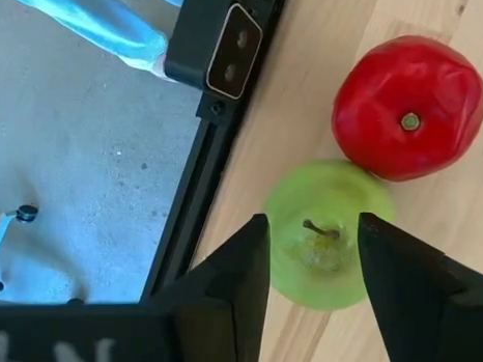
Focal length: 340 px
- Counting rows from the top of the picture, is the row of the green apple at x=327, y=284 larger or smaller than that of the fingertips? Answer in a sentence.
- The row number is larger for the green apple at x=327, y=284.
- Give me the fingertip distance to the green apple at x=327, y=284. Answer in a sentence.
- The green apple at x=327, y=284 is located 1.6 in from the end effector's fingertips.
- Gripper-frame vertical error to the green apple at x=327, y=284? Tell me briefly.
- Go 1.4 in down.
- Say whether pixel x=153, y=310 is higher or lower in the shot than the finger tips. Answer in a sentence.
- Pixel x=153, y=310 is lower in the shot.
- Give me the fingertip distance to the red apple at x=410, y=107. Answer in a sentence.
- The red apple at x=410, y=107 is located 2.7 in from the end effector's fingertips.
